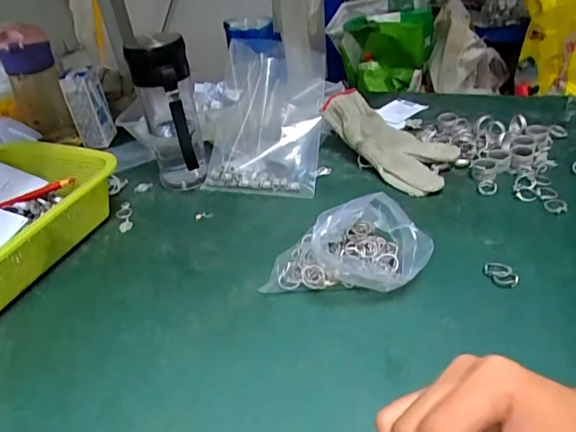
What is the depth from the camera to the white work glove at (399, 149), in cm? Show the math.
Opposite edges: (322, 111), (444, 179)
True size parallel to the image plane ~ 17.8 cm
Apparent size = sqrt((444 - 322)**2 + (179 - 111)**2) = 140 px
Focal length ~ 490 px
Distance = focal length * true size / apparent size = 490 * 17.8 / 140 = 62.3 cm
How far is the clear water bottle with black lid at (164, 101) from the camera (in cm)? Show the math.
Opposite edges: (151, 34), (183, 190)
True size parallel to the image plane ~ 19.2 cm
Apparent size = sqrt((183 - 151)**2 + (190 - 34)**2) = 159 px
Distance = focal length * true size / apparent size = 490 * 19.2 / 159 = 59.2 cm
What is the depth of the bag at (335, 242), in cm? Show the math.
Opposite edges: (276, 257), (431, 256)
True size parallel to the image plane ~ 14.3 cm
Apparent size = sqrt((431 - 276)**2 + (257 - 256)**2) = 155 px
Distance = focal length * true size / apparent size = 490 * 14.3 / 155 = 45.2 cm
